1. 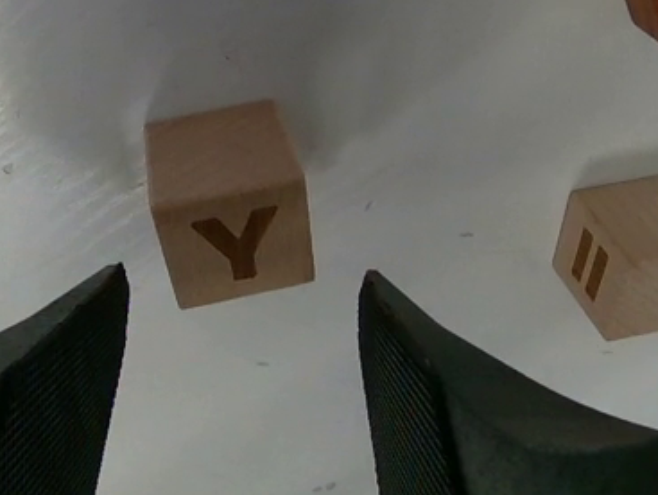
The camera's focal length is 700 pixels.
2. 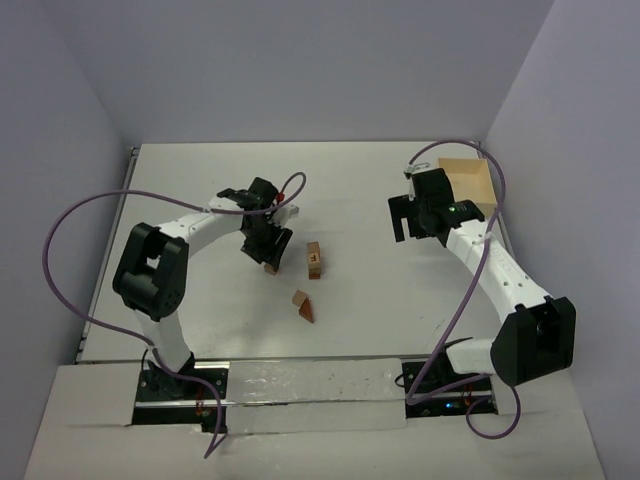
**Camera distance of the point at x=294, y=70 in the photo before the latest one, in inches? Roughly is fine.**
Roughly 6 inches from the viewpoint.

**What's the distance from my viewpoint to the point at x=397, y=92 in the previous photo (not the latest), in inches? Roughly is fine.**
Close to 6 inches.

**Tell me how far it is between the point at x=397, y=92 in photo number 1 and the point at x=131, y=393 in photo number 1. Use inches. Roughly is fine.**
Just about 5 inches.

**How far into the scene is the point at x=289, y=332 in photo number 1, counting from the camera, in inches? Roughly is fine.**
Roughly 8 inches from the viewpoint.

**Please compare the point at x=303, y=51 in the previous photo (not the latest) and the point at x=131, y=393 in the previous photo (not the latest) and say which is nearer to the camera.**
The point at x=303, y=51 in the previous photo (not the latest) is closer to the camera.

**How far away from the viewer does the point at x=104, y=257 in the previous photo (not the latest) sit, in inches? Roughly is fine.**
That's 7 inches.

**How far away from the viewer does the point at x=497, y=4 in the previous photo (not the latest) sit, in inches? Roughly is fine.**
The camera is 6 inches from the point at x=497, y=4 in the previous photo (not the latest).

